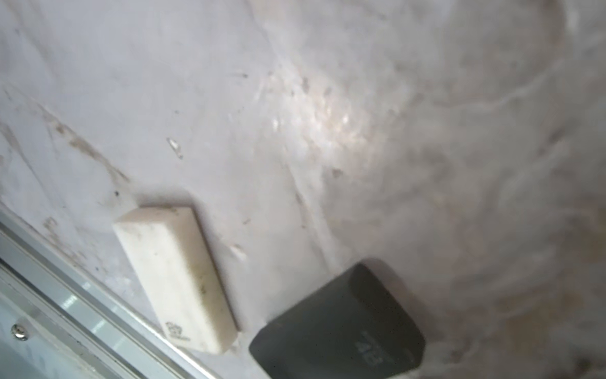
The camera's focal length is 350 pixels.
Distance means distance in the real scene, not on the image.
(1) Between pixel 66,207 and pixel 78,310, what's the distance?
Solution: 60 mm
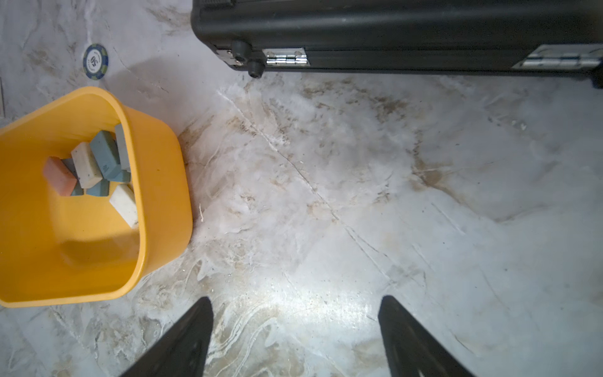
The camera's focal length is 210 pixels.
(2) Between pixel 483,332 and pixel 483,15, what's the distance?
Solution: 192 mm
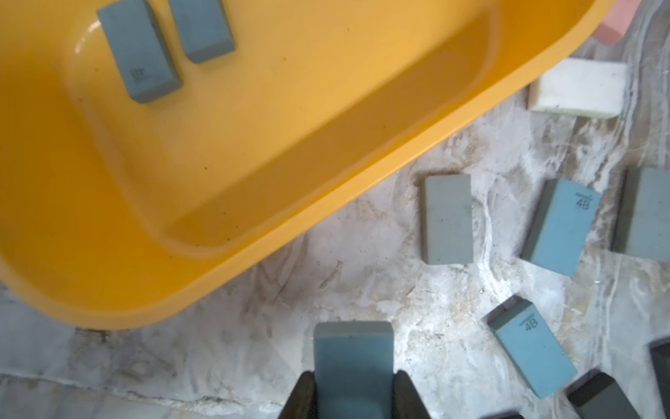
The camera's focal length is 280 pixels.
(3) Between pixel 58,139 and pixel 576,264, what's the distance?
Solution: 264 mm
